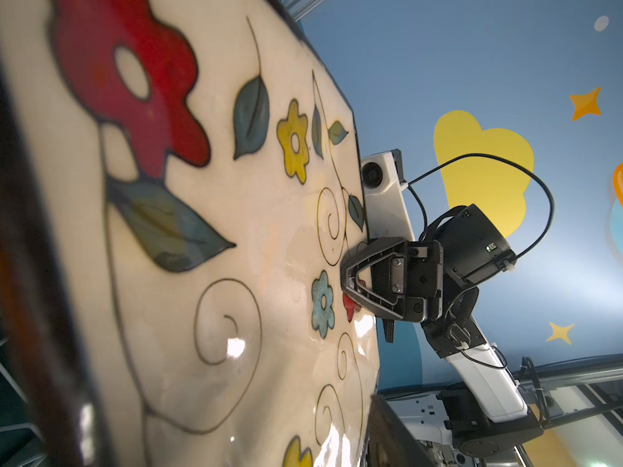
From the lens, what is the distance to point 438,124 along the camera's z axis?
655mm

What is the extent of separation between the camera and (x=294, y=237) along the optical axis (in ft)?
0.370

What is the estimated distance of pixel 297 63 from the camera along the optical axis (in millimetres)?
117

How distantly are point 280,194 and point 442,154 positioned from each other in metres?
0.668

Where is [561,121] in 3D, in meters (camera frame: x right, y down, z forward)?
(0.520, -0.217, 0.619)

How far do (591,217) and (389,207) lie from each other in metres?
0.687

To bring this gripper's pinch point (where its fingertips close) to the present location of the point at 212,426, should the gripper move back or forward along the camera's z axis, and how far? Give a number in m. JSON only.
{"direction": "back", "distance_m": 0.025}

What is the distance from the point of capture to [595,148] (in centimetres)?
62.0

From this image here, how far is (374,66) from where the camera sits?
64.5 centimetres

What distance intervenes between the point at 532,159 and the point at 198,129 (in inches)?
30.86

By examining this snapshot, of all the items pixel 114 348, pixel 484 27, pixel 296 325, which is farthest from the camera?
pixel 484 27

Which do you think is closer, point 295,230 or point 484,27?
point 295,230

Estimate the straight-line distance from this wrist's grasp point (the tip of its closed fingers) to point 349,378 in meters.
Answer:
0.087

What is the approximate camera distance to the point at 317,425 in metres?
0.117

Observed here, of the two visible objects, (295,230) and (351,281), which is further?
(351,281)

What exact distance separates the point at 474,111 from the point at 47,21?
0.751 metres

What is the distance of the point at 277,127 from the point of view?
0.100 meters

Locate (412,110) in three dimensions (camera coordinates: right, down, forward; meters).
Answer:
(0.231, -0.261, 0.655)

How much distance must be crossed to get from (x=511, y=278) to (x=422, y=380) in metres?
0.366

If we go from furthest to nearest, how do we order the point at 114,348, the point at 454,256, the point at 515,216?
the point at 515,216 → the point at 454,256 → the point at 114,348

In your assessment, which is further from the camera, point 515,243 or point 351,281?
point 515,243

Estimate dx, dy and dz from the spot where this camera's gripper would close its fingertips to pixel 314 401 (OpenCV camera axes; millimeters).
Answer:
(9, 14, 29)

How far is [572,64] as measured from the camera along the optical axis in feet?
1.961

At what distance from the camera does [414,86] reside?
2.110 feet

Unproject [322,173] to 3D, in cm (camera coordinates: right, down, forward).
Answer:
(0.5, -3.0, 15.0)

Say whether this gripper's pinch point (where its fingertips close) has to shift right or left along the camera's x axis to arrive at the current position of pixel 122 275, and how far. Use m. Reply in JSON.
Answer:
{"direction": "left", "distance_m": 0.027}

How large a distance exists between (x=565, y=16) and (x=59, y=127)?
838 millimetres
